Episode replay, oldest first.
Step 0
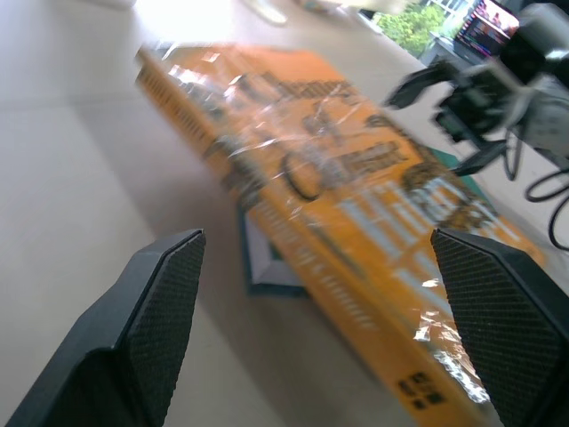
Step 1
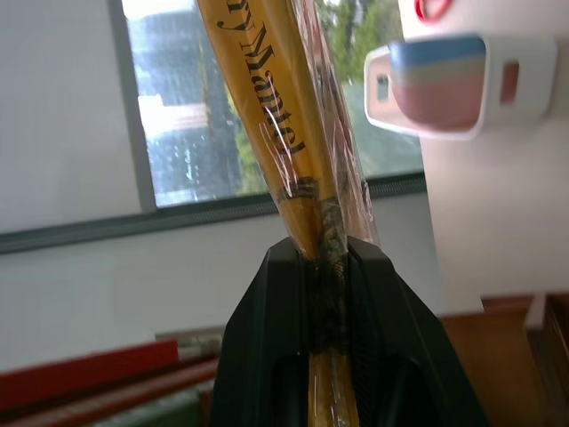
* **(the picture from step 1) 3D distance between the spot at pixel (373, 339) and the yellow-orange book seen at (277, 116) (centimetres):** 4.7
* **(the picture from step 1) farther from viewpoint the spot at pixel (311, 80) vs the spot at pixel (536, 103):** spot at pixel (536, 103)
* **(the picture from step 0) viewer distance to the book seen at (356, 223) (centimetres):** 17.2
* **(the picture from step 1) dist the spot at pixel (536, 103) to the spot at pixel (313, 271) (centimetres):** 34.1
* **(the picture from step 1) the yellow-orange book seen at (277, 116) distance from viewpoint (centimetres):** 7.3
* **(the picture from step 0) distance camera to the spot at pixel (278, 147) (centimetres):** 18.3
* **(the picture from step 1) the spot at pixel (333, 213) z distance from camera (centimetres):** 7.8
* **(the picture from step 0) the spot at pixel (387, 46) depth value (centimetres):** 64.0
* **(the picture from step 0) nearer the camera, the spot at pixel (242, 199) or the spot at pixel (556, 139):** spot at pixel (242, 199)
